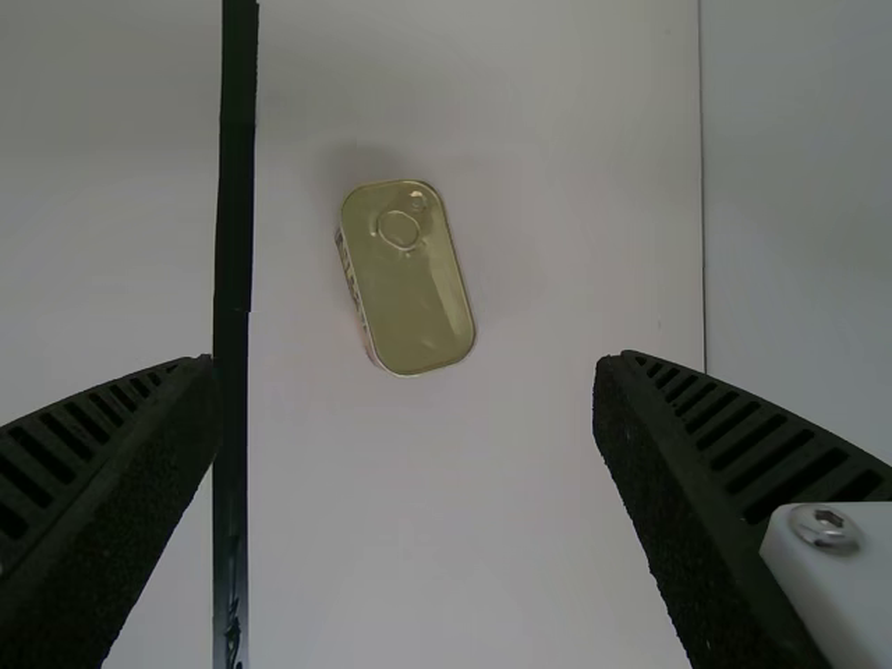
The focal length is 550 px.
Q: Figure out the length of the tin at 407,287.
A: ~3.9in.
Q: Do you know how wide the tin at 407,287 is?
A: ~2.3in.
Q: What's the depth to the tin at 407,287?
A: ~11.1in.
